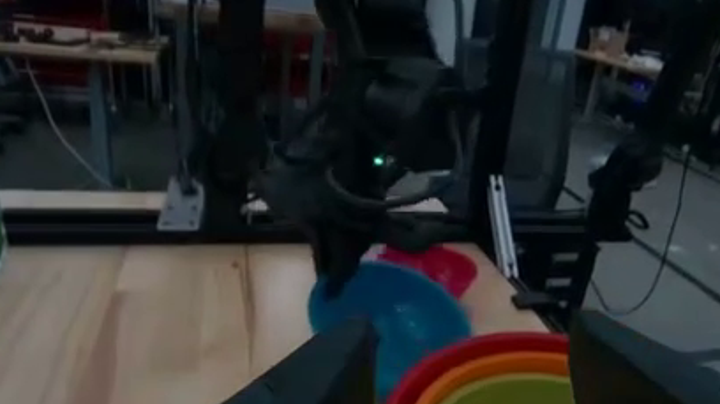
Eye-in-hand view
camera range to the spot at (646, 383) (feet): 0.2
camera range to the spot at (715, 239) (feet): 10.8
camera range to the spot at (16, 122) (feet): 12.7
camera range to the spot at (217, 200) (feet): 2.5
camera range to the spot at (300, 360) (feet): 0.3
camera range to the spot at (609, 261) (feet): 9.5
range the spot at (16, 122) to the spot at (300, 360) (feet): 14.4
